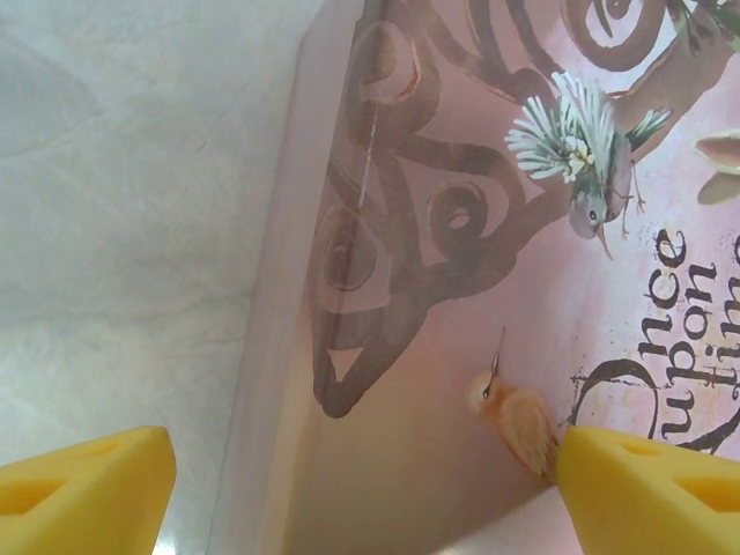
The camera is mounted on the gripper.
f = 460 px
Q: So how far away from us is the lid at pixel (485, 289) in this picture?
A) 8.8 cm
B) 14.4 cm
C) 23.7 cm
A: A)
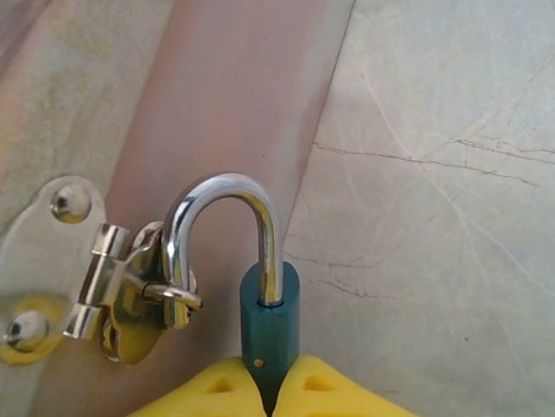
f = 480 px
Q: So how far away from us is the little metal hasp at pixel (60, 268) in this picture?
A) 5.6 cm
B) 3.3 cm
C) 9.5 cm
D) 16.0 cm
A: A)
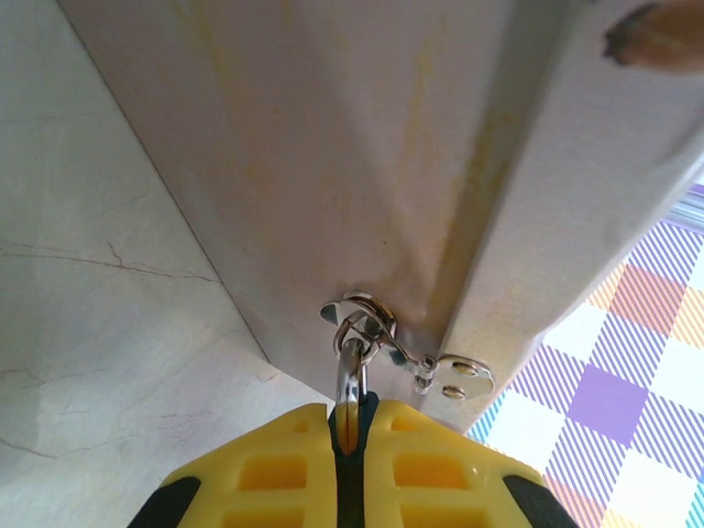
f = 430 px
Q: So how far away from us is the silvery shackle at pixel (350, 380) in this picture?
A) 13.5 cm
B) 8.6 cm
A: B)
